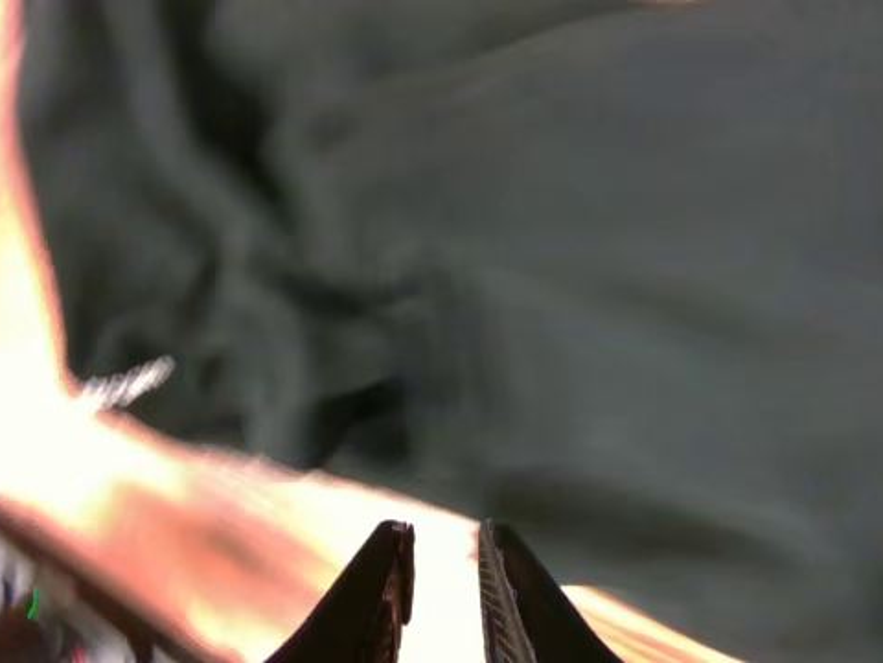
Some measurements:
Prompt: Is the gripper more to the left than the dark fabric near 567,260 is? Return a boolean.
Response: true

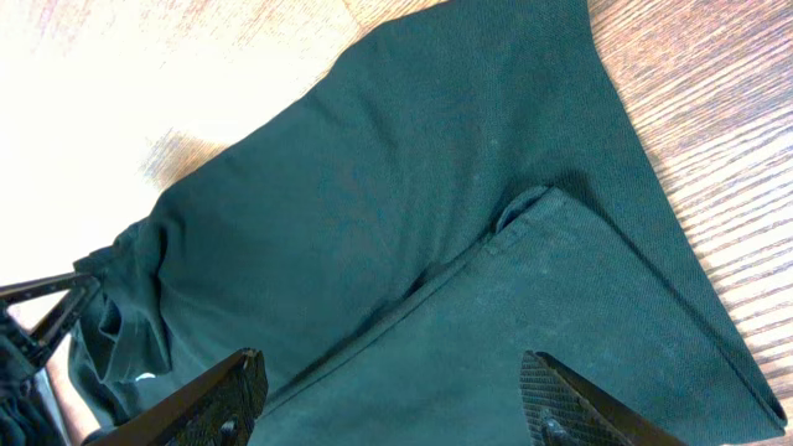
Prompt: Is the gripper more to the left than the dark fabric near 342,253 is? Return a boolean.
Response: false

